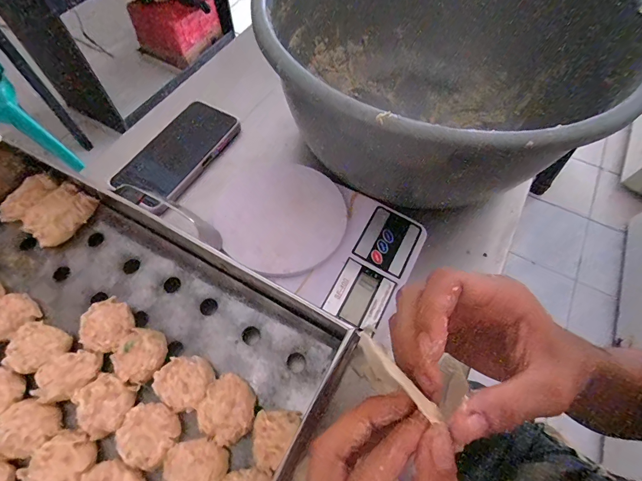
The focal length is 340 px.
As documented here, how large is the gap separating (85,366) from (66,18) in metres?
1.798

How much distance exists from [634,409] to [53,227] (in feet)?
1.981

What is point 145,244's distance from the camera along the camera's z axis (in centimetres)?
35.5

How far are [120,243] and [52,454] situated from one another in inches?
7.27

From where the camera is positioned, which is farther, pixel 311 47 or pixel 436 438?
pixel 311 47

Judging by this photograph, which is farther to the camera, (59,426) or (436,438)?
(59,426)

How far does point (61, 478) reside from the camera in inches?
9.66

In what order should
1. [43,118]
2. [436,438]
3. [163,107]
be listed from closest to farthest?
1. [436,438]
2. [163,107]
3. [43,118]

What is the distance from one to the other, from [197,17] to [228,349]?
1.675 m

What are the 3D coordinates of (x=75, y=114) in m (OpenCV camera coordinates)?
(-1.064, -0.549, 1.494)

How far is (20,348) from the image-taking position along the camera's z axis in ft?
0.945

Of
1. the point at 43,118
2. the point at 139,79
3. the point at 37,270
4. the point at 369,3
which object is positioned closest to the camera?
the point at 37,270

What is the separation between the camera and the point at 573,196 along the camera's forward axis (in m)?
1.594

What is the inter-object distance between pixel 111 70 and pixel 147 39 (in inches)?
9.80

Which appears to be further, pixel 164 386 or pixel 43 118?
pixel 43 118

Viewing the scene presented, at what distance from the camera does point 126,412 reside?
0.890 ft

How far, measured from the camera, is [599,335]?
140.7 centimetres

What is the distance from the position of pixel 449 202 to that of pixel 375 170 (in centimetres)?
8.5

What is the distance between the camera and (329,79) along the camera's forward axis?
0.489 m

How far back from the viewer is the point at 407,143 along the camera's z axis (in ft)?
1.048

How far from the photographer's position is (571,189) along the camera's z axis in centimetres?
158.1

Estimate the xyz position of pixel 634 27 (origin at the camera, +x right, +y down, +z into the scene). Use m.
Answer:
(0.294, -0.200, 0.323)

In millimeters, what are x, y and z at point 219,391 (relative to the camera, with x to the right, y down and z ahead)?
(-82, 122, 278)
